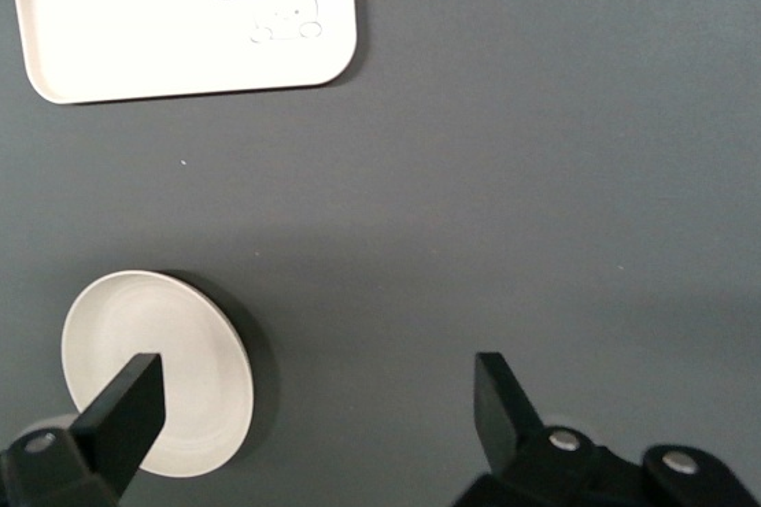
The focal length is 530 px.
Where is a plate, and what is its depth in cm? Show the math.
Location: (130, 313)
Opposite edges: (80, 296), (241, 443)
Size in pixels = sqrt((241 - 80)^2 + (443 - 296)^2) = 218 px
Physical size: about 19.4 cm
Distance from the camera = focal length * physical size / size in pixels = 530 * 19.4 / 218 = 47.2 cm
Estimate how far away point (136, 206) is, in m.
0.477
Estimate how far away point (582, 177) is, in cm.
37.2
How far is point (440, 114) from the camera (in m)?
0.391
